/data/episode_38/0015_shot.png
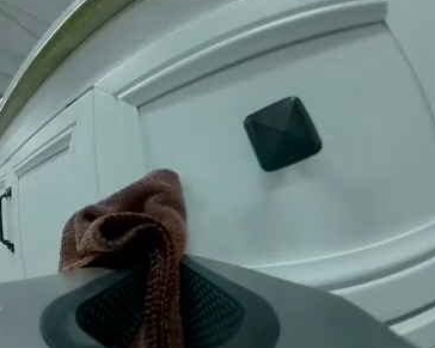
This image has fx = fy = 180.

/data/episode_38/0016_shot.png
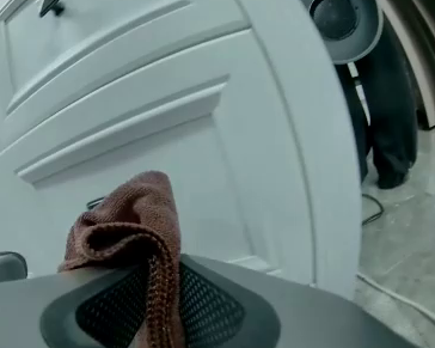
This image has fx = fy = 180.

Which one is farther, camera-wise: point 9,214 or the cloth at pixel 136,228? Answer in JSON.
{"result": "point 9,214"}

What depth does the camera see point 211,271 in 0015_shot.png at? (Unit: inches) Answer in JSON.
{"result_in": 3.5}

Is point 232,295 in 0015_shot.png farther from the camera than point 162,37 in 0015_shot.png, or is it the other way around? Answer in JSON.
{"result": "point 162,37 in 0015_shot.png"}

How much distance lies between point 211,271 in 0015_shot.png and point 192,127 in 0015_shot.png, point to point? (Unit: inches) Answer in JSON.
{"result_in": 3.5}

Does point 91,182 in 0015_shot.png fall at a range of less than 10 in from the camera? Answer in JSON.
{"result": true}

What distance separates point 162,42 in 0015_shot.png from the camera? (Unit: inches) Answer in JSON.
{"result_in": 4.8}

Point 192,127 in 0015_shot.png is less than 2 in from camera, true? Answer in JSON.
{"result": false}

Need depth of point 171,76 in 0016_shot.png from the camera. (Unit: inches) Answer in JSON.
{"result_in": 4.6}

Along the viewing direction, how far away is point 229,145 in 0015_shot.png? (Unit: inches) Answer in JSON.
{"result_in": 4.4}

